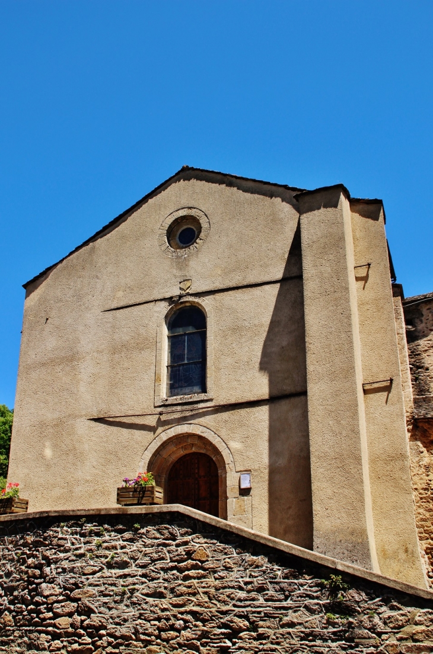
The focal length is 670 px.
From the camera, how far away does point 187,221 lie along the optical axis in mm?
14594

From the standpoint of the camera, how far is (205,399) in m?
12.7

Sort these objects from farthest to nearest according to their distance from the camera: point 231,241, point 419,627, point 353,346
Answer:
point 231,241
point 353,346
point 419,627

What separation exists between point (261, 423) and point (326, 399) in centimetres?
151

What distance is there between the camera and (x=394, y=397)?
11219 mm

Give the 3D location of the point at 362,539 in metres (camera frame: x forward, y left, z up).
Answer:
(9.80, -2.13, -3.13)

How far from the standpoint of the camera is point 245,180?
46.3 ft

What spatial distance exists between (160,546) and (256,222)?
683 cm

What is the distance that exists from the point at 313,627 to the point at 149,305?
7.62 metres

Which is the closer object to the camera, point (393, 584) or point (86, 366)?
point (393, 584)

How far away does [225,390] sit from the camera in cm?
1256

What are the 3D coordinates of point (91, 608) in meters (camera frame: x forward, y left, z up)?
(9.50, 1.78, -4.01)

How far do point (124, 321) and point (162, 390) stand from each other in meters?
1.91

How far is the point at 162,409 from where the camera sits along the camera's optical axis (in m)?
13.0

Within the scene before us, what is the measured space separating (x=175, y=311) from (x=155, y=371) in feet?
4.50

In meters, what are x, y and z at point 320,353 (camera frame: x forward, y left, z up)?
(11.29, -1.76, -0.46)

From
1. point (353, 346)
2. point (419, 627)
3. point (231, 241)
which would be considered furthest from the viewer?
point (231, 241)

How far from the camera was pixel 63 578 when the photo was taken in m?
9.90

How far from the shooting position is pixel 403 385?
1350 cm

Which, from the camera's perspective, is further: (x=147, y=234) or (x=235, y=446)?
(x=147, y=234)

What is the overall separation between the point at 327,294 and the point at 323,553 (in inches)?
171

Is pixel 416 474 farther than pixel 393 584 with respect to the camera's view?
Yes

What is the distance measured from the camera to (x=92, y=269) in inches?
599
